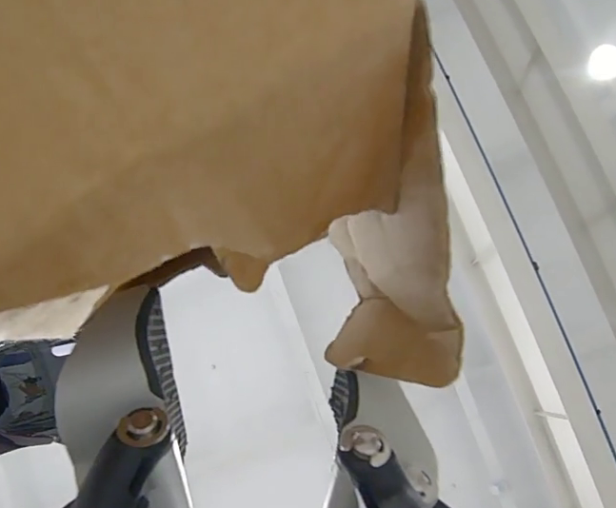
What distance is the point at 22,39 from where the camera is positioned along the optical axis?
0.170ft

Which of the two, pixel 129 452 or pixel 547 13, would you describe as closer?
pixel 129 452

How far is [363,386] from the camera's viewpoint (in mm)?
106

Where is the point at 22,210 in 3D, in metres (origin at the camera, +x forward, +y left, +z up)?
(0.053, 0.035, 0.006)

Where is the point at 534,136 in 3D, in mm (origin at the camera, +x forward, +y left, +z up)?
(4930, -2199, 1125)

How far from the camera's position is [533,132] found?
4.925 metres

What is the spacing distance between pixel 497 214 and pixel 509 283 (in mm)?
630

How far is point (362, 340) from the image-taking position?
0.118 m

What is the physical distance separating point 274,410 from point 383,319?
499.2cm

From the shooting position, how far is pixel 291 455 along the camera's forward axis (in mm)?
4691

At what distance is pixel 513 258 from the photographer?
4.180m

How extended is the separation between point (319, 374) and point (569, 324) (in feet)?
7.794

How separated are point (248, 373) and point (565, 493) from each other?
131.51 inches

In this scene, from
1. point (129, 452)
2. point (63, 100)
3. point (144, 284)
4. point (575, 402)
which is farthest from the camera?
point (575, 402)

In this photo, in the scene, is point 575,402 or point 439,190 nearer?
point 439,190

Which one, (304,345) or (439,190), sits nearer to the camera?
(439,190)

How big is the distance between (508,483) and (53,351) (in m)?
5.160

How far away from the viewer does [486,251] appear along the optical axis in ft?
14.451

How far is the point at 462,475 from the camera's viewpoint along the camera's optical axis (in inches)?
182.36

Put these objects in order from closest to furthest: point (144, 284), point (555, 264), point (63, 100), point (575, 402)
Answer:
point (63, 100), point (144, 284), point (575, 402), point (555, 264)

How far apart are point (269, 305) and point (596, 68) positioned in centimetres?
376.4

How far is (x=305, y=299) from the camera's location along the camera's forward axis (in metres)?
4.980

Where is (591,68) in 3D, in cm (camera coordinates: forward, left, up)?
(464.0, -255.1, 166.4)
